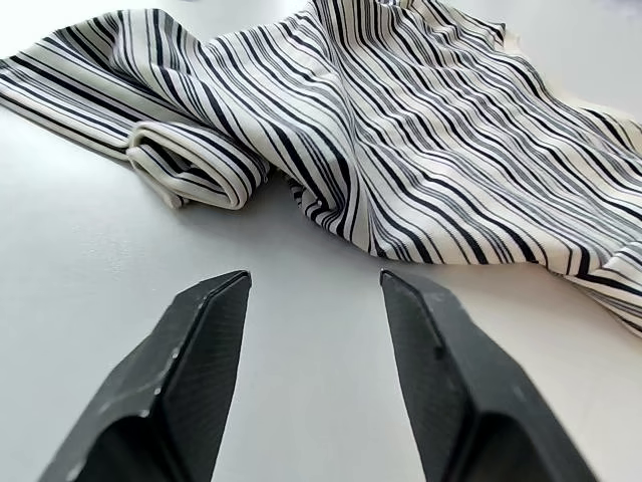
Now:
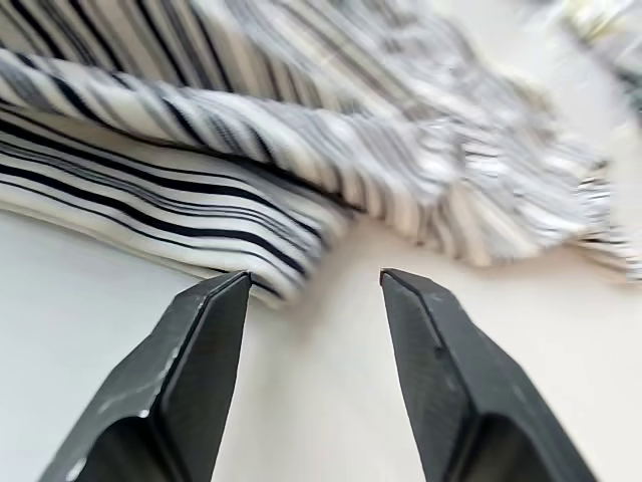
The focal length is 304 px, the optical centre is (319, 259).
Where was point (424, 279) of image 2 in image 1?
on the gripper
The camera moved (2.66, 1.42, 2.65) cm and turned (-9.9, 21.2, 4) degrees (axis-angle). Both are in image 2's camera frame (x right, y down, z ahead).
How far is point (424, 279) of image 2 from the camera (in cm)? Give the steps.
Same point in image 1: it moves with the camera, so can't triangulate
Depth: about 8.3 cm
